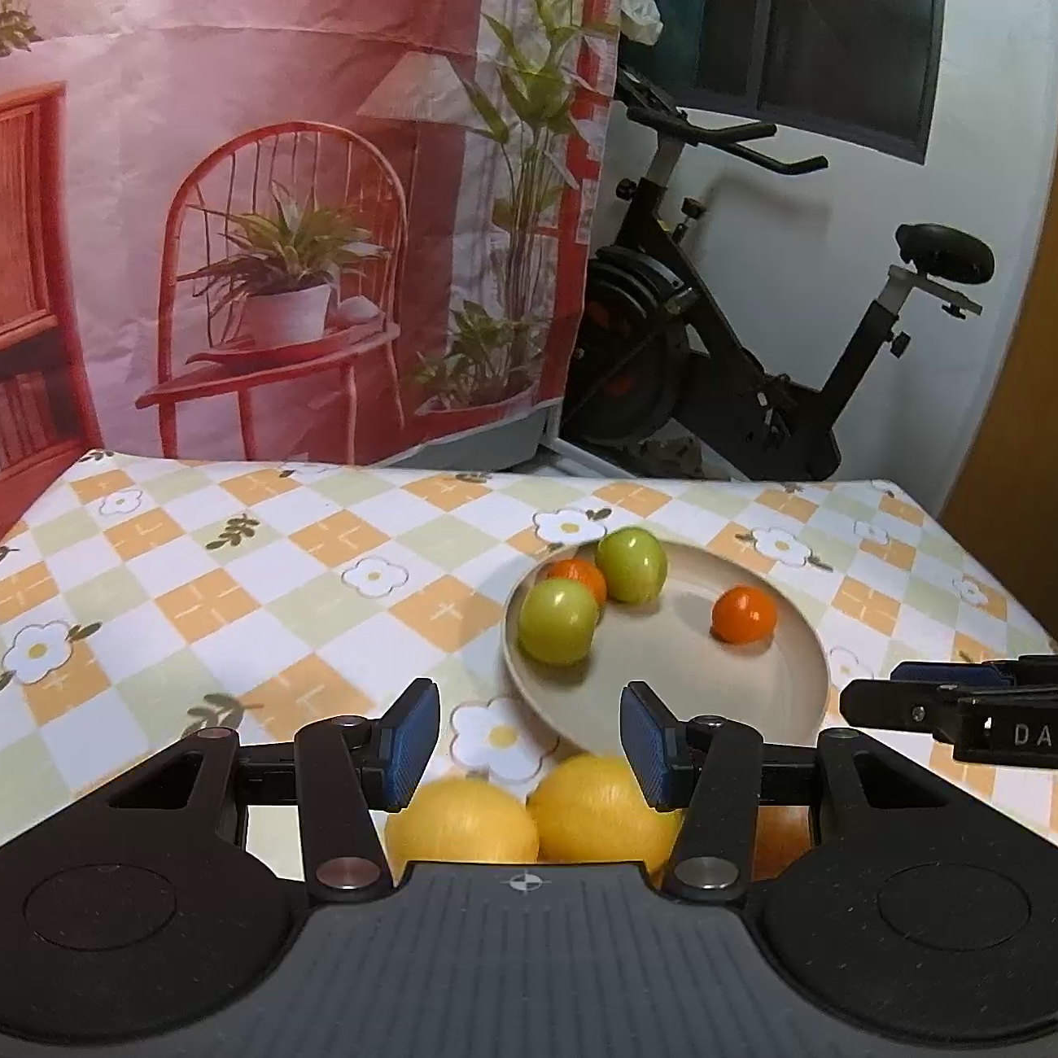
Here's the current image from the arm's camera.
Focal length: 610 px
If the photo is rotated 90 degrees clockwise, which ends up farther right: the exercise bike seen at (x=636, y=369) or the green fruit seen at (x=631, y=556)? the exercise bike
Which way, right or left, should the robot turn its wrist to bring the beige plate seen at (x=771, y=684) to the middle of the picture? right
With focus locked on the exercise bike seen at (x=636, y=369), does the green fruit seen at (x=631, y=556) sit in front of the focus or behind the focus? in front of the focus
A list sorted from nearest to farthest from the camera puts the green fruit seen at (x=631, y=556) before the lemon seen at (x=590, y=813). Is that order wrong or correct? wrong
If the left and right halves of the photo were swapped, would the part of the beige plate seen at (x=771, y=684) end up in the right half? no
